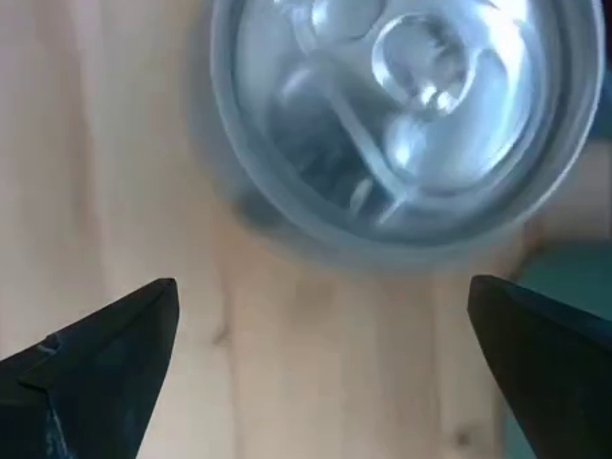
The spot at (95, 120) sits 6.6 inches from the camera.
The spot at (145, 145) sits 6.8 inches from the camera.
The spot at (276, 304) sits 7.3 inches from the camera.
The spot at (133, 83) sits 6.7 inches from the camera.
